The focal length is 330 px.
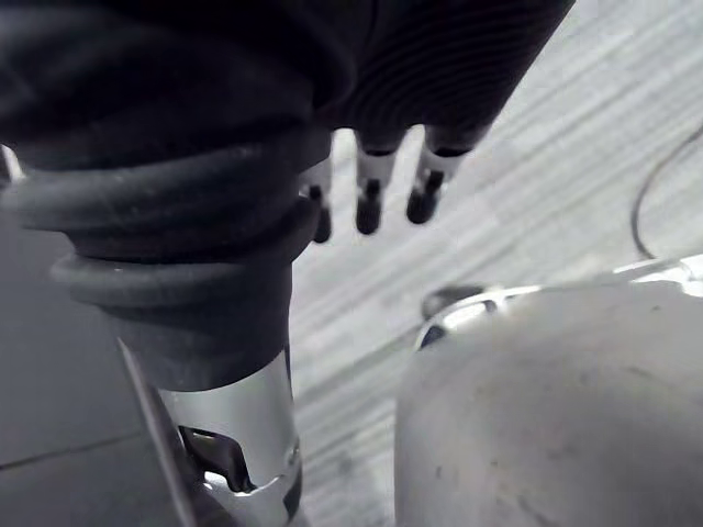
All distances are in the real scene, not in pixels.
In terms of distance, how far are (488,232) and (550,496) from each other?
533 mm

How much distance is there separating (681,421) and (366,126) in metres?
0.148

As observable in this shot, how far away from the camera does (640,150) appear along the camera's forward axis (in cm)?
53.7

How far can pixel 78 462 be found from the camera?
1.168 feet

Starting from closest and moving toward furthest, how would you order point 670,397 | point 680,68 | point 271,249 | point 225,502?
point 271,249 < point 225,502 < point 670,397 < point 680,68

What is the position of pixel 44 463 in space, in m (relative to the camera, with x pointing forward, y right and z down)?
(0.328, -0.300, 0.189)

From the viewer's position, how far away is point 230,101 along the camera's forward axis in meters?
0.044

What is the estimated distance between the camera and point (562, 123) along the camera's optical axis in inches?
22.81

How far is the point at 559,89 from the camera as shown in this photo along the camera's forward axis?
58.9 centimetres

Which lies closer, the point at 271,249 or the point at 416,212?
the point at 271,249

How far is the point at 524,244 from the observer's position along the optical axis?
0.570 meters

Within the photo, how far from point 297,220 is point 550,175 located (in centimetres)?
64.9

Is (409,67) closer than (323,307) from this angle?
Yes

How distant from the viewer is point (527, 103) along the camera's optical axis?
603 millimetres

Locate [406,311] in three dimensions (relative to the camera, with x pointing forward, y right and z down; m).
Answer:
(0.613, 0.119, 0.065)

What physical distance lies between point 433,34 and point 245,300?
59 millimetres

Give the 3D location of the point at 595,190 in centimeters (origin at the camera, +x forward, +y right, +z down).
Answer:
(54.9, 41.8, -14.2)

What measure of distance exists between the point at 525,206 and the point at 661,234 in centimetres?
19.8

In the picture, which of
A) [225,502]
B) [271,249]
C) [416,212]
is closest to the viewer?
[271,249]

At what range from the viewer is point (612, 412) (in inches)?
5.03

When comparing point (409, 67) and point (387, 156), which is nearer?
point (409, 67)

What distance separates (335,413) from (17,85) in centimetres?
65.1

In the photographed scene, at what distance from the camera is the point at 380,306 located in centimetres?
63.0
